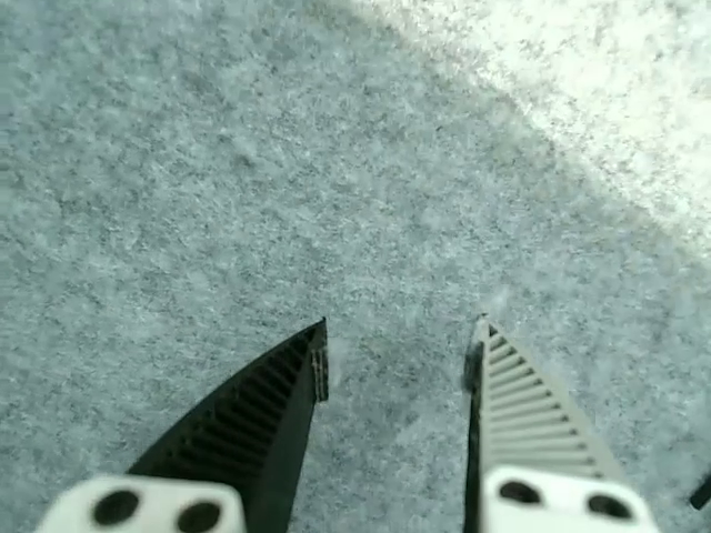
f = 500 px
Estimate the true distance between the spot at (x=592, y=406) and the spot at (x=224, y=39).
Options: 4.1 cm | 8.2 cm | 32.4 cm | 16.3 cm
16.3 cm
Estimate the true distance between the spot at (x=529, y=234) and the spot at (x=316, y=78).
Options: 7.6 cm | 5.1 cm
7.6 cm
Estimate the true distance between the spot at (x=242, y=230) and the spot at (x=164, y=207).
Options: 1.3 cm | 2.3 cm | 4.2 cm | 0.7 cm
2.3 cm
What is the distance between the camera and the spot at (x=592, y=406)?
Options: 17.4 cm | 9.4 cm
17.4 cm
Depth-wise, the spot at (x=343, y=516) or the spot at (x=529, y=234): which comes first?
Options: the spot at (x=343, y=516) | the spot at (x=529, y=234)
the spot at (x=529, y=234)
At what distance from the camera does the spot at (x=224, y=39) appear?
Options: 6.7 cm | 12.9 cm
12.9 cm
